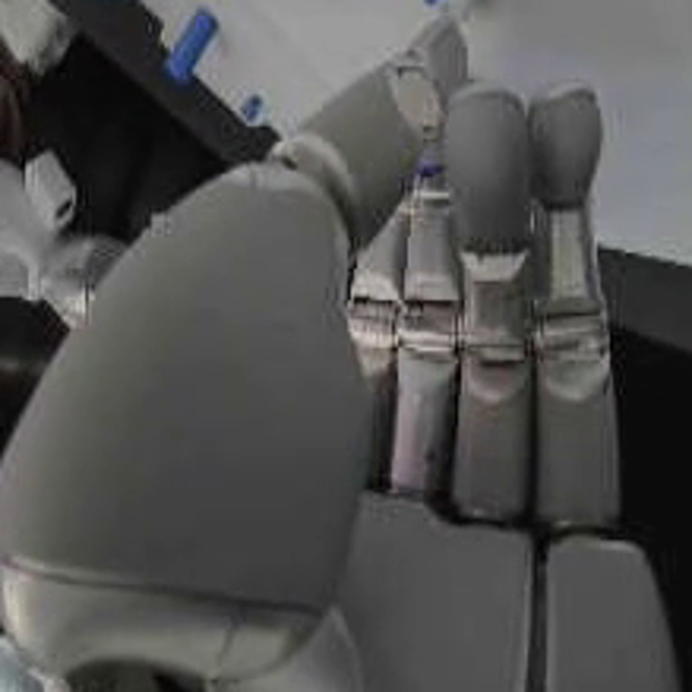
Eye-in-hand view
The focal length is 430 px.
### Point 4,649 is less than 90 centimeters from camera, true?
No.

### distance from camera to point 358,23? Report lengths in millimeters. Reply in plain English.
From the lens, point 358,23 is about 169 millimeters away.

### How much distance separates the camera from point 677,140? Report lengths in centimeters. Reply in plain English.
Measured from the camera, point 677,140 is 11.7 centimeters away.

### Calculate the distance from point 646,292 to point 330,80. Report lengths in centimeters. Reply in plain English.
Measured in 3D, the distance from point 646,292 to point 330,80 is 22.3 centimeters.

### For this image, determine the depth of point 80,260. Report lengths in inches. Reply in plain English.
The estimated depth of point 80,260 from the camera is 13.3 inches.

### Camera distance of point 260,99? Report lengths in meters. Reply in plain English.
Point 260,99 has a depth from the camera of 0.288 meters.

